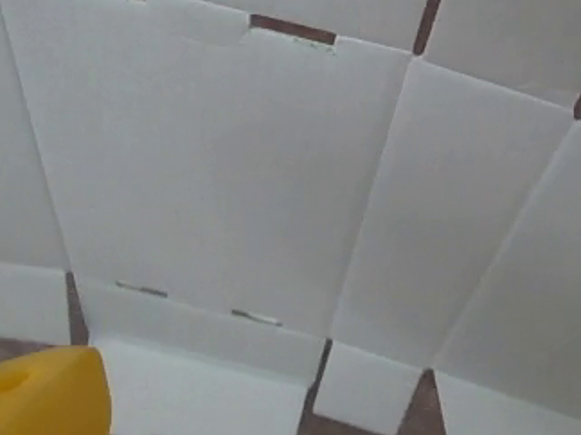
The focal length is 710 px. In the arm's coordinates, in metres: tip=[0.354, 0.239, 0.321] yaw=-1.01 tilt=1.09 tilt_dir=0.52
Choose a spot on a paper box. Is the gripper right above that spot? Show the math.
Paper box: pixel (218, 105)
Where the gripper would land: below the image
Offset right in the image: about -0.036 m
Offset up in the image: about 0.084 m
Image right, in the arm's axes = (cos(yaw), sin(yaw)) = (cos(-1.01), sin(-1.01)) = (0.532, -0.847)
Image up, in the arm's axes = (-sin(yaw), cos(yaw)) = (0.847, 0.532)
Move = offset right * image right + offset up * image up = -0.036 * (0.532, -0.847) + 0.084 * (0.847, 0.532) = (0.052, 0.075) m
Target = tip + move = (0.354, 0.239) + (0.052, 0.075) = (0.406, 0.314) m
Distance to move = sqrt(0.052^2 + 0.075^2) = 0.091 m
Lined up (within 0.02 m)? 0.091 >= 0.02, so no
